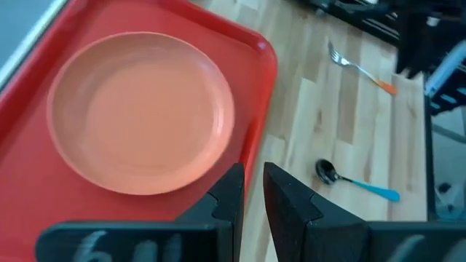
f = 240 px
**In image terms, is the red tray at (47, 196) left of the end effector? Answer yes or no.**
yes

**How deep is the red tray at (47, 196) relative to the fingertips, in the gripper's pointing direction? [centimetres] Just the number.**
16

